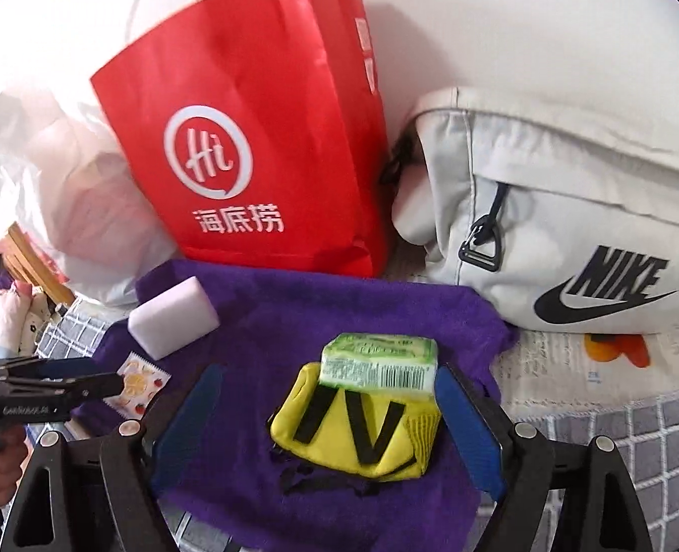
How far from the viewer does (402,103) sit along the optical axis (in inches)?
10.25

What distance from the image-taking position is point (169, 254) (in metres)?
0.340

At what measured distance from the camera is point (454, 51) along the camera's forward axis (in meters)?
0.213

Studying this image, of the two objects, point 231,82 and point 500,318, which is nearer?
point 231,82

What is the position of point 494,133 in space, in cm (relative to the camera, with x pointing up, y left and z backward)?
(9.0, -9.8, -16.4)

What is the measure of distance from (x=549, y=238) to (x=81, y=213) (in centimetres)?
42.8

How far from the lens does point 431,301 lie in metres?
0.231

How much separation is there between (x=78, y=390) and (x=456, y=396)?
225mm

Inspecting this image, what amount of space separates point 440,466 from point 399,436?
0.115 ft

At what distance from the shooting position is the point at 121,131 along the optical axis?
21.4cm

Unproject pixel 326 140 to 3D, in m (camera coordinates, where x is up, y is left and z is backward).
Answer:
(0.088, 0.008, -0.188)

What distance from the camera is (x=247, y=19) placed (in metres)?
0.134

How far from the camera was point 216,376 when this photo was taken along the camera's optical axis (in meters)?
0.104

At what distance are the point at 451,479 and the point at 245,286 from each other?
0.790 ft

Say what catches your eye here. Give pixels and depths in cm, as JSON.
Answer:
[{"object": "grey Nike bag", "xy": [563, 226], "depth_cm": 16.4}, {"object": "yellow pouch", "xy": [357, 434], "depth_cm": 17.6}, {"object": "green tissue pack", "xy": [380, 360], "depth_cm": 18.3}]

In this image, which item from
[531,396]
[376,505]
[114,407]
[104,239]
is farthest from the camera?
[104,239]

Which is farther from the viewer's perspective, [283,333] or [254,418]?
[283,333]

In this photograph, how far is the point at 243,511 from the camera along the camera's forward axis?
158 mm
